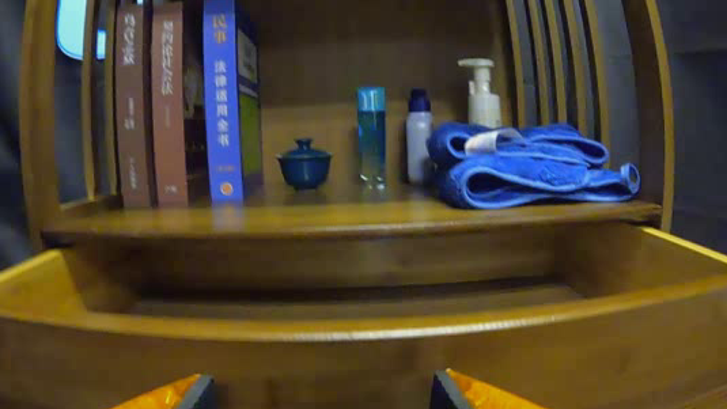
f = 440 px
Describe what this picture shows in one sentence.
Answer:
A gripper faces a wooden shelf holding books, a small lidded cup, bottles and a folded blue towel, with an open, empty-looking drawer below.
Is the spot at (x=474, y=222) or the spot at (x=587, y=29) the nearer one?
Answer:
spot at (x=474, y=222)
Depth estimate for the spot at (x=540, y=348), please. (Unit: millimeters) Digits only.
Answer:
152
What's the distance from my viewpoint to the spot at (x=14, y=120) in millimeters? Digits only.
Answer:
870
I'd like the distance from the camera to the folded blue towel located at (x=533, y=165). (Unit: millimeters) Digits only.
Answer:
359
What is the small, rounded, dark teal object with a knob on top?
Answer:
A lidded cup
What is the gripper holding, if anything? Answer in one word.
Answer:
Nothing
